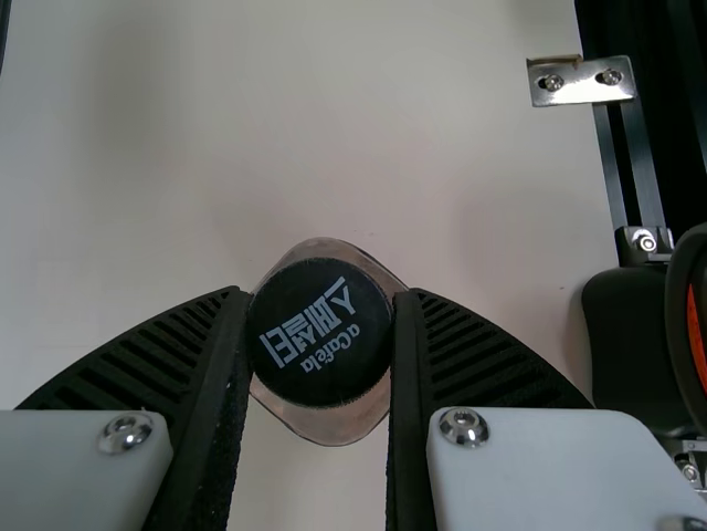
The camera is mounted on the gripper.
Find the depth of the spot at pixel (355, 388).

Roughly 11.2 cm from the viewpoint.

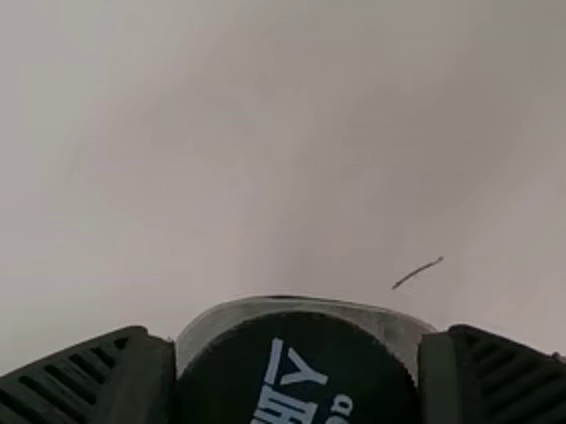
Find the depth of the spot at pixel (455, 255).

Roughly 29.3 cm from the viewpoint.

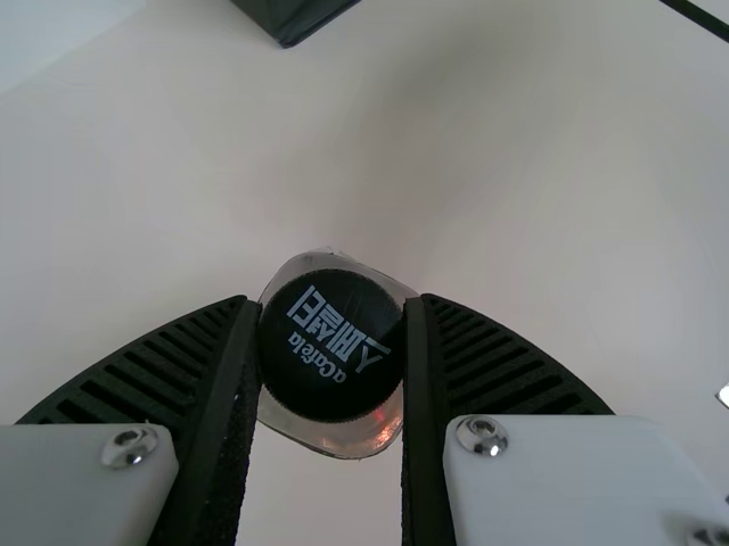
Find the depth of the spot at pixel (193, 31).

Roughly 40.4 cm from the viewpoint.

